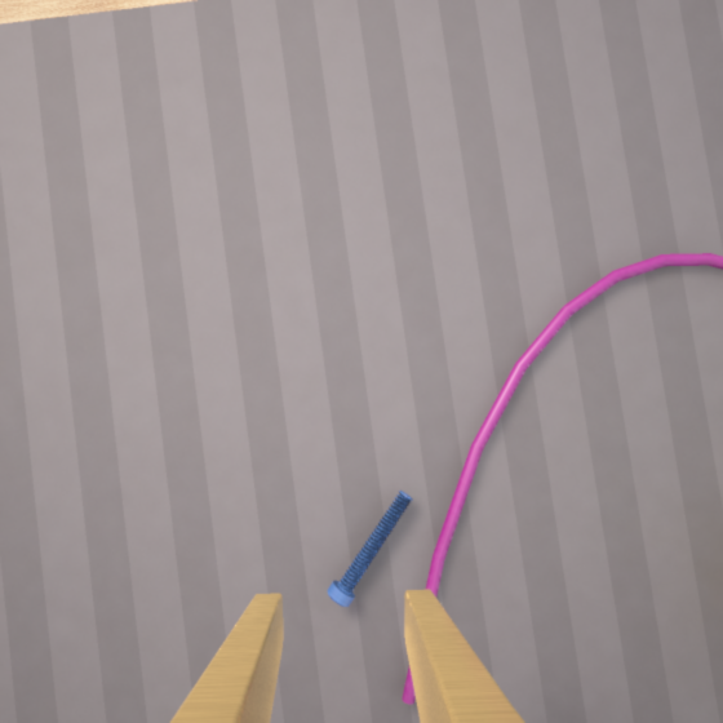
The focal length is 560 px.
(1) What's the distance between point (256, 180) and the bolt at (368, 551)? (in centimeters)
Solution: About 14.2 centimetres.
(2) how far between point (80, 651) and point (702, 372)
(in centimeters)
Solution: Roughly 24.9 centimetres.
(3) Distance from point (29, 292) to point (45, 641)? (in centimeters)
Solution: 12.6 centimetres or so.
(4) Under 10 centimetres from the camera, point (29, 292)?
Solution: Nope
